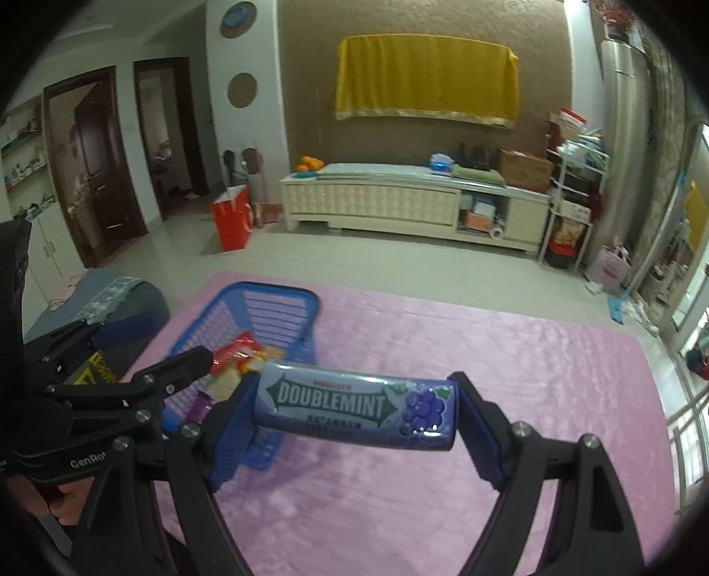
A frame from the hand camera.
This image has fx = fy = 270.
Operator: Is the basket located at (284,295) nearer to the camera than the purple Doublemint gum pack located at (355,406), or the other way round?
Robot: The purple Doublemint gum pack
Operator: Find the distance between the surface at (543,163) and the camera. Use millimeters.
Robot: 1127mm
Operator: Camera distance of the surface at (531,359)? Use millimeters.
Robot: 406mm
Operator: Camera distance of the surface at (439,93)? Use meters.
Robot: 1.211m
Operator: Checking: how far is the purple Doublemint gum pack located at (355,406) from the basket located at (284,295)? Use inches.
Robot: 12.5in
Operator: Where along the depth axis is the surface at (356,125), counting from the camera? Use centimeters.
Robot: 154.9cm
